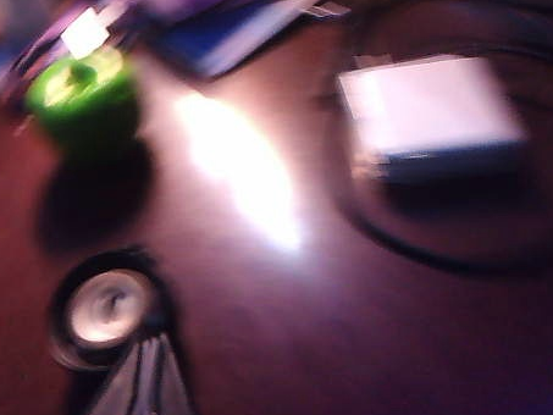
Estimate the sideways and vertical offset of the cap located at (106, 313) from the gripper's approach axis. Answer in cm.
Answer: 4.0 cm left, 13.7 cm down.
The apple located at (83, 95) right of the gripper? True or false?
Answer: False.
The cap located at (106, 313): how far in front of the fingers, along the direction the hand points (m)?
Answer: 0.122 m.
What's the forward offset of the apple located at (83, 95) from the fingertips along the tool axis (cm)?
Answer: 25.3 cm.
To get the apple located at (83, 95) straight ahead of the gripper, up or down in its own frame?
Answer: Down.
